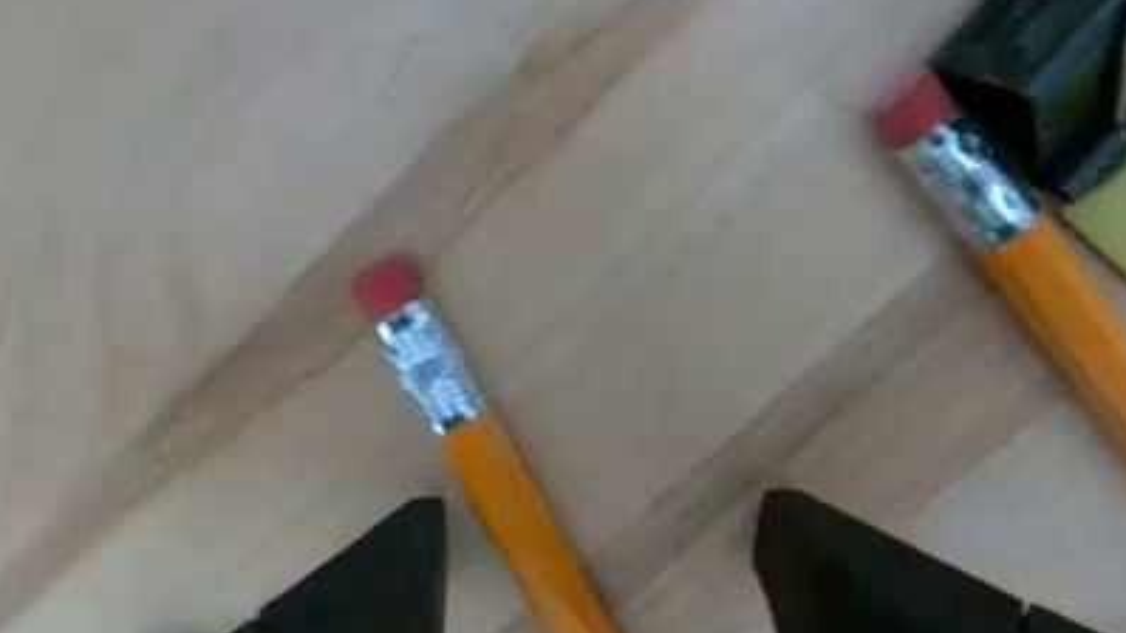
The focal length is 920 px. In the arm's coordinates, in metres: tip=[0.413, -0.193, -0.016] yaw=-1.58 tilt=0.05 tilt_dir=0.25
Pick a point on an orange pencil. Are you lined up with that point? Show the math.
Orange pencil: at (507, 484)
Spot straight below the gripper: (601, 525)
Offset right in the picture: about -0.011 m
Offset up in the picture: about 0.012 m
Picture right, in the arm's axes = (cos(yaw), sin(yaw)) = (cos(-1.58), sin(-1.58)) = (-0.009, -1.000)
Picture up, in the arm's axes = (-sin(yaw), cos(yaw)) = (1.000, -0.009)
Move = offset right * picture right + offset up * picture up = -0.011 * (-0.009, -1.000) + 0.012 * (1.000, -0.009) = (0.012, 0.011) m
Goal = tip + move = (0.413, -0.193) + (0.012, 0.011) = (0.425, -0.182) m
Length of the move = sqrt(0.012^2 + 0.011^2) = 0.016 m
Lined up (within 0.02 m)? 0.016 < 0.02, so yes
